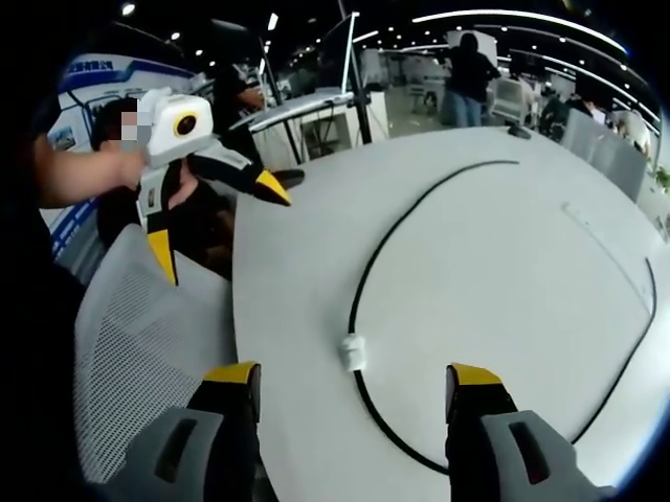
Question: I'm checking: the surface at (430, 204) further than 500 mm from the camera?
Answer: No.

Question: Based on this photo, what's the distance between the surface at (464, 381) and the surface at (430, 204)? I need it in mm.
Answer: 289 mm.

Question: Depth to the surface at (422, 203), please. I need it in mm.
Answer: 323 mm.

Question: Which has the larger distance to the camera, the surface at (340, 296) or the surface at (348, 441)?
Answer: The surface at (340, 296).

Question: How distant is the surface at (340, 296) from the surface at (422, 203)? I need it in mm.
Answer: 198 mm.

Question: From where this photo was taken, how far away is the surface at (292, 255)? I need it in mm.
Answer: 294 mm.

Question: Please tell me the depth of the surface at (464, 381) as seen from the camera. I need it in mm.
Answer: 77 mm.

